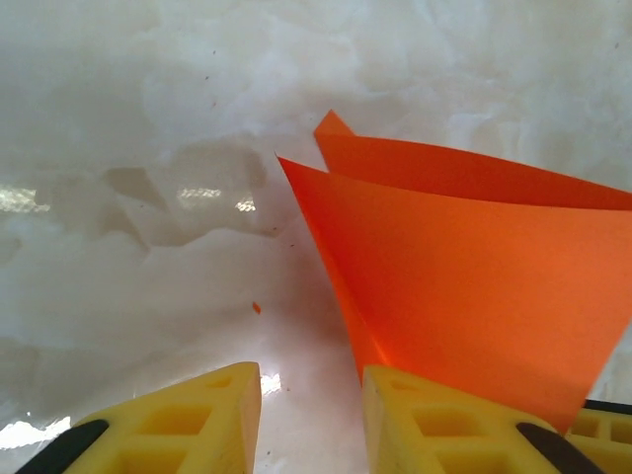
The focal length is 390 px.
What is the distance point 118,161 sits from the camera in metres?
0.092

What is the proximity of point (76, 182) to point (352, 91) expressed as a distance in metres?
0.079

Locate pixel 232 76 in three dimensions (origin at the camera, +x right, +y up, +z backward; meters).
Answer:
(-0.020, 0.043, -0.101)

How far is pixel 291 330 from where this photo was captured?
0.119 m

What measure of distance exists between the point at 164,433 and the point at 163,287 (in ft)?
0.127

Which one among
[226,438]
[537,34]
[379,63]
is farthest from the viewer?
[537,34]

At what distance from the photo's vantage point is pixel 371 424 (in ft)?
0.274

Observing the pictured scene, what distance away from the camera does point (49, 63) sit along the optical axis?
0.084m

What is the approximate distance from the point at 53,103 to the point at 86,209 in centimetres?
2.4

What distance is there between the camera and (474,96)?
0.457 feet

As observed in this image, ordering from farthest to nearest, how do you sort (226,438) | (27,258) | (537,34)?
(537,34) → (27,258) → (226,438)

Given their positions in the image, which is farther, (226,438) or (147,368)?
(147,368)

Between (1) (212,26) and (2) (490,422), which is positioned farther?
(1) (212,26)

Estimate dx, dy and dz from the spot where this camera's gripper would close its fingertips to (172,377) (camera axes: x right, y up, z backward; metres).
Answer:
(-0.038, -0.003, -0.011)

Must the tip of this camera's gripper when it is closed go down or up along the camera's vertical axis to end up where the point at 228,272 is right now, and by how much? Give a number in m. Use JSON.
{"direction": "up", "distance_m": 0.025}

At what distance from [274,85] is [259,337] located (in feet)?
0.235

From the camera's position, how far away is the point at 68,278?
0.091 metres

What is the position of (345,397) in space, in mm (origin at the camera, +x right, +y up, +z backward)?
(12, -53, -132)

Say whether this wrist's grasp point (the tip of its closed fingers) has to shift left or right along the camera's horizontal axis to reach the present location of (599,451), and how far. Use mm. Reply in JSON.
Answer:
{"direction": "right", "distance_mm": 81}

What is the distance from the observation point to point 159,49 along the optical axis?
0.304 ft

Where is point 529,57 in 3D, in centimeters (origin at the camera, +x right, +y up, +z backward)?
(8.6, 7.1, -14.9)

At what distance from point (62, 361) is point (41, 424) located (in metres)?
0.016

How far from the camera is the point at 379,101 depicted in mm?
122

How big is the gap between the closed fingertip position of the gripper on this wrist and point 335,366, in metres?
0.036

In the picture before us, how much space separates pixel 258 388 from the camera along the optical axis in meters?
0.090

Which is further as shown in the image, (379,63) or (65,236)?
(379,63)

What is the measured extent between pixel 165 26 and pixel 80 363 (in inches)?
3.34
